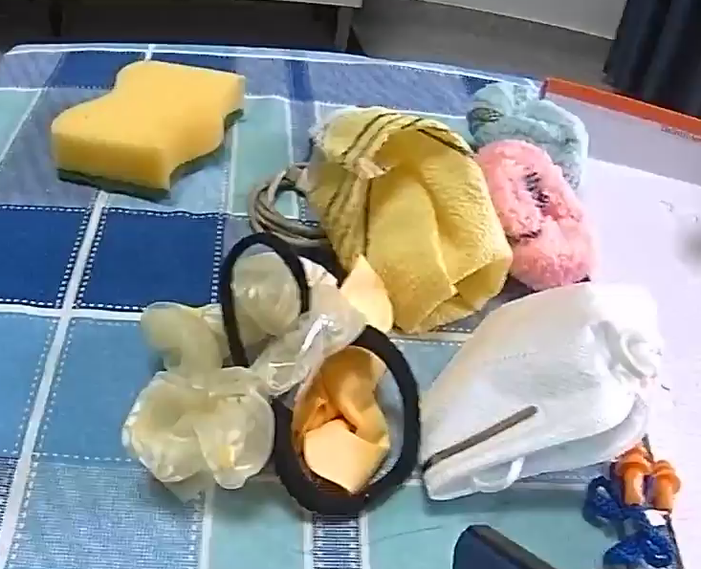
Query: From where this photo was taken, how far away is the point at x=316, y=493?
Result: It's roughly 19.9 cm from the lens.
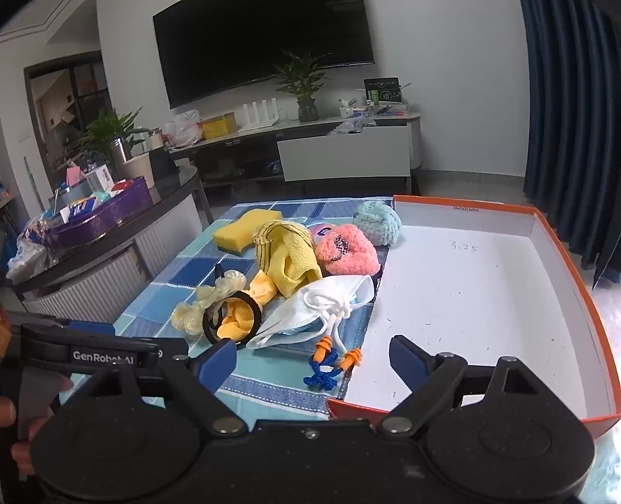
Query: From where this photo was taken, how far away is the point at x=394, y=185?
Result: It's roughly 140.3 cm from the lens.
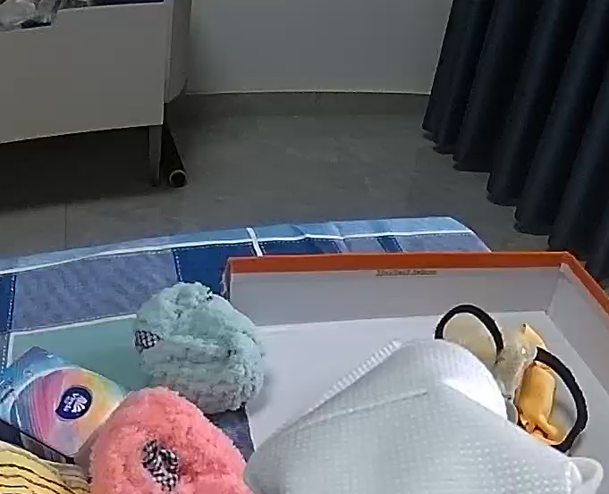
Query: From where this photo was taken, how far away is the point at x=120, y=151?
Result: It's roughly 134.2 cm from the lens.
